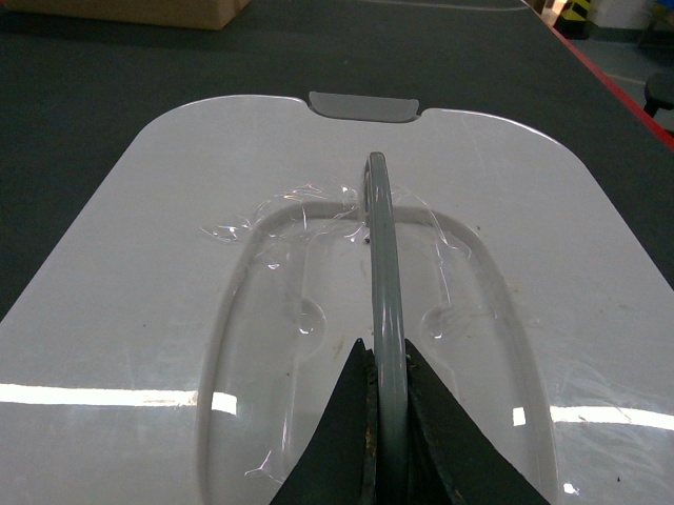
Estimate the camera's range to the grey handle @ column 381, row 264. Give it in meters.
~0.099 m
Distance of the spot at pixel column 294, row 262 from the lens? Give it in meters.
~0.158 m
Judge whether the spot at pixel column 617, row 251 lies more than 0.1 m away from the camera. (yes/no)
Yes
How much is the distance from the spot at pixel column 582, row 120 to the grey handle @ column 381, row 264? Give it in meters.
~0.767 m
